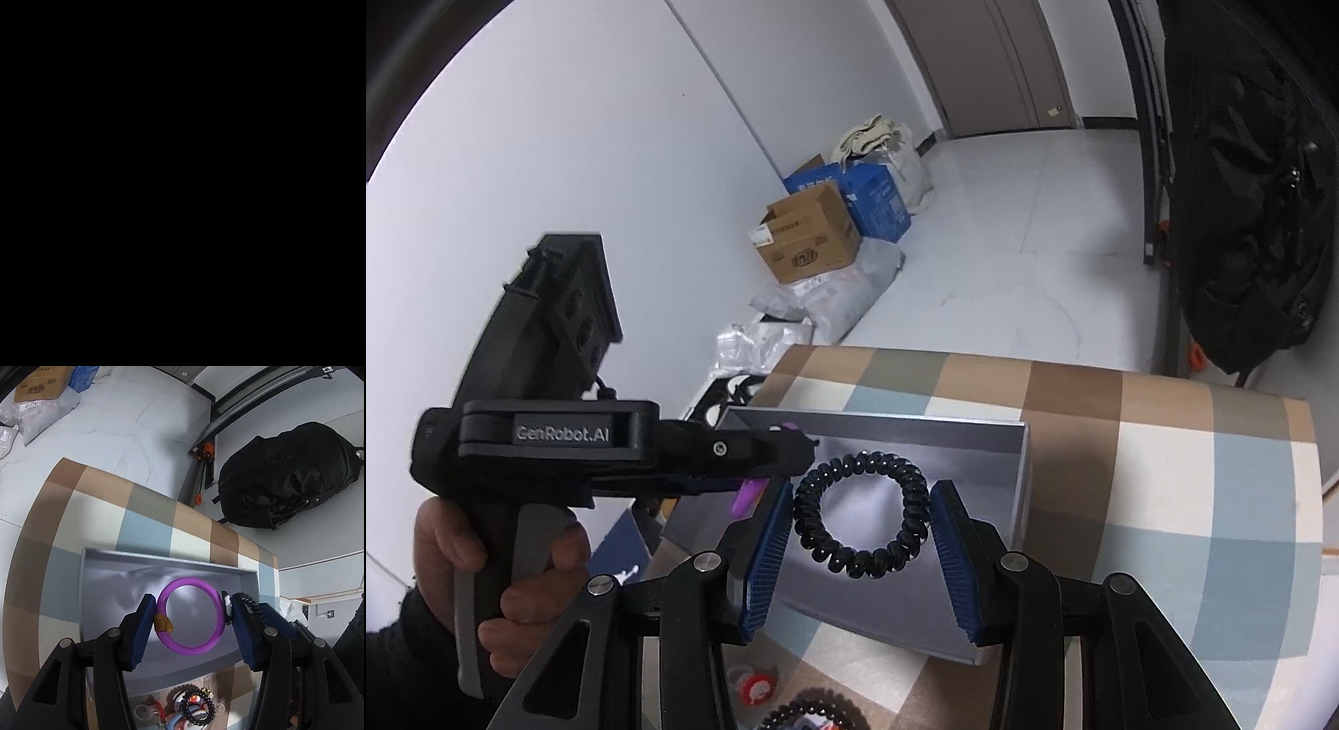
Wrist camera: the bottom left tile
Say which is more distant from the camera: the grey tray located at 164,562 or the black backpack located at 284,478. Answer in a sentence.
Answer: Of the grey tray located at 164,562 and the black backpack located at 284,478, the camera is farther from the black backpack.
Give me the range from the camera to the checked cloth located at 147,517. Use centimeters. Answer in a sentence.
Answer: Along the camera's viewing axis, the checked cloth located at 147,517 is 19.6 cm out.
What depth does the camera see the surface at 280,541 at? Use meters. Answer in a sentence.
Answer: The surface at 280,541 has a depth from the camera of 0.471 m.
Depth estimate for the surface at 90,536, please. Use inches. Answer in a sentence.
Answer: Relative to the camera, the surface at 90,536 sits at a depth of 5.9 in.
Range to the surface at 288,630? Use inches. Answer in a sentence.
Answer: The surface at 288,630 has a depth from the camera of 5.1 in.
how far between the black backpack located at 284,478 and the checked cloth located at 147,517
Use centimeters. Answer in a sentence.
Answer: The direct distance between the black backpack located at 284,478 and the checked cloth located at 147,517 works out to 34.7 cm.
